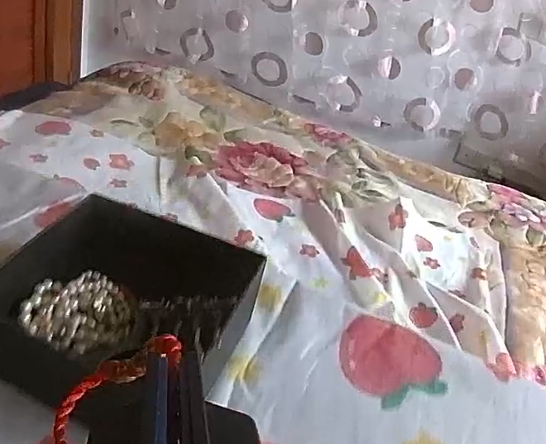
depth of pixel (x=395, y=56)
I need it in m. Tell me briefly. Close to 1.91m.
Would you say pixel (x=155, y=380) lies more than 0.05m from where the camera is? yes
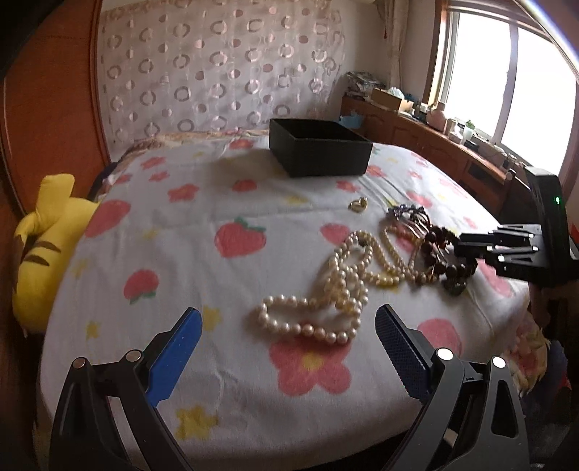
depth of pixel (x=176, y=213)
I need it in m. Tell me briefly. Close to 0.22m.
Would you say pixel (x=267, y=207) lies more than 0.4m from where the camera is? no
